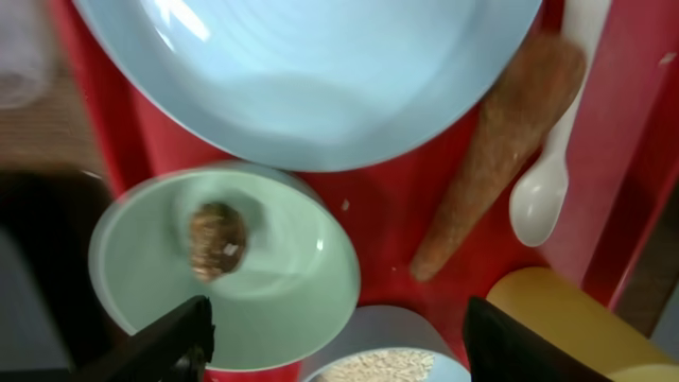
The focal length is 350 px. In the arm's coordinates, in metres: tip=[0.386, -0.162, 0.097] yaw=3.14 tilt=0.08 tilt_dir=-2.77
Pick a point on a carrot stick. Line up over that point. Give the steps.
Carrot stick: at (499, 149)
Where the gripper would land: (324, 176)
Error right in the image ≈ 0.078 m
Error up in the image ≈ 0.024 m
Image right, in the arm's axes = (cos(yaw), sin(yaw)) = (cos(3.14), sin(3.14)) = (-1.000, 0.002)
Image up, in the arm's axes = (-sin(yaw), cos(yaw)) = (-0.002, -1.000)
Move = error right * image right + error up * image up = 0.078 * (-1.000, 0.002) + 0.024 * (-0.002, -1.000) = (-0.078, -0.024) m
Goal = tip + move = (0.386, -0.162) + (-0.078, -0.024) = (0.308, -0.186) m
Length of the move = sqrt((-0.078)^2 + (-0.024)^2) = 0.082 m
Lined up already (within 0.02 m)? 0.082 >= 0.02, so no
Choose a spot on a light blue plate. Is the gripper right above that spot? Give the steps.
Light blue plate: at (318, 73)
Where the gripper would land: (324, 176)
Error right in the image ≈ -0.003 m
Error up in the image ≈ 0.053 m
Image right, in the arm's axes = (cos(yaw), sin(yaw)) = (cos(3.14), sin(3.14)) = (-1.000, 0.002)
Image up, in the arm's axes = (-sin(yaw), cos(yaw)) = (-0.002, -1.000)
Move = error right * image right + error up * image up = -0.003 * (-1.000, 0.002) + 0.053 * (-0.002, -1.000) = (0.003, -0.053) m
Goal = tip + move = (0.386, -0.162) + (0.003, -0.053) = (0.389, -0.215) m
Length of the move = sqrt(0.003^2 + (-0.053)^2) = 0.053 m
Lined up (within 0.02 m)? 0.053 >= 0.02, so no
